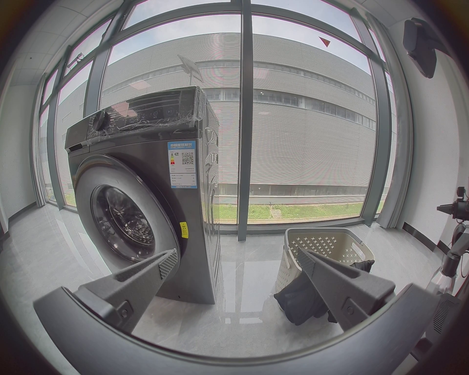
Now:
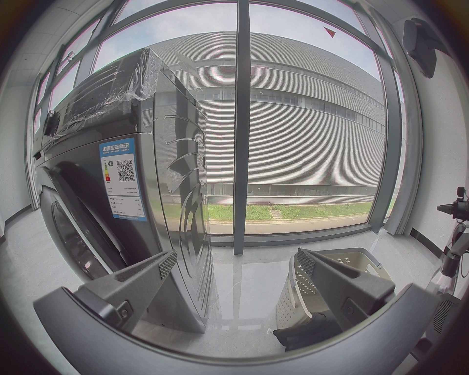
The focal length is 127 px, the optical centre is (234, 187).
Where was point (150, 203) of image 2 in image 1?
[200, 178]
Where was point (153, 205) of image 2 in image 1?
[201, 179]
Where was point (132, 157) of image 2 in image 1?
[193, 151]
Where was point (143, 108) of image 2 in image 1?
[199, 124]
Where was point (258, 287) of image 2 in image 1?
[259, 267]
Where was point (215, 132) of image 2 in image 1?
[223, 135]
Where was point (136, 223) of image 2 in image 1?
[188, 191]
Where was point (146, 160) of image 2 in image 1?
[200, 153]
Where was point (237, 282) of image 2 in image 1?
[241, 263]
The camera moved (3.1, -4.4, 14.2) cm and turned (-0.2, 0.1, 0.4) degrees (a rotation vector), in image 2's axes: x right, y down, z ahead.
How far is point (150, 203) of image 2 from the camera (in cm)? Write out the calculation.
Same point in image 1: (200, 178)
Lens distortion: too large to triangulate
Depth ≈ 15.0 cm
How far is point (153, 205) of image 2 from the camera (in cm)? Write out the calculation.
Same point in image 1: (201, 179)
Lens distortion: too large to triangulate
Depth ≈ 15.5 cm
